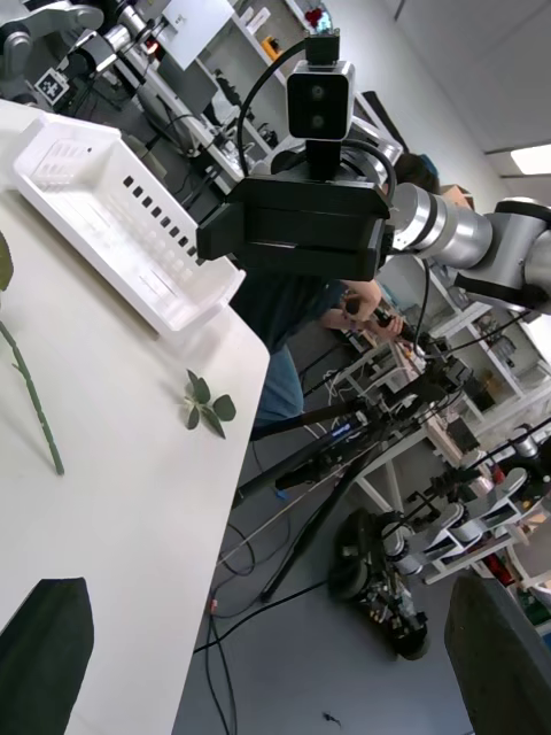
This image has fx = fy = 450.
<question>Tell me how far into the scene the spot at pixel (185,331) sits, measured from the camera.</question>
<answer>It's 28.3 in away.</answer>
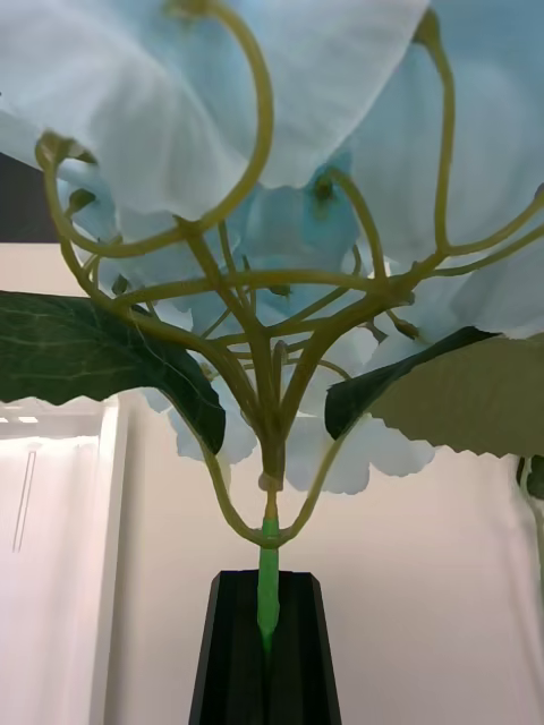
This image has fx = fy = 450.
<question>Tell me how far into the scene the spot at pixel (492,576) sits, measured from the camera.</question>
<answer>It's 14.3 in away.</answer>
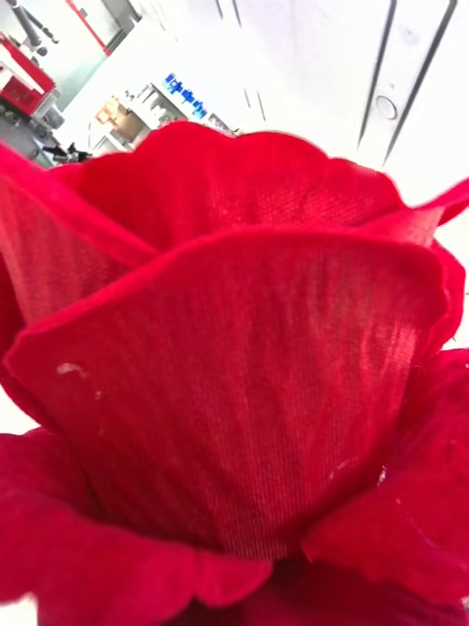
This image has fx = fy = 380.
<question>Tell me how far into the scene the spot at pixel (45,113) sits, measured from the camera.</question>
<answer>It's 233.4 in away.</answer>
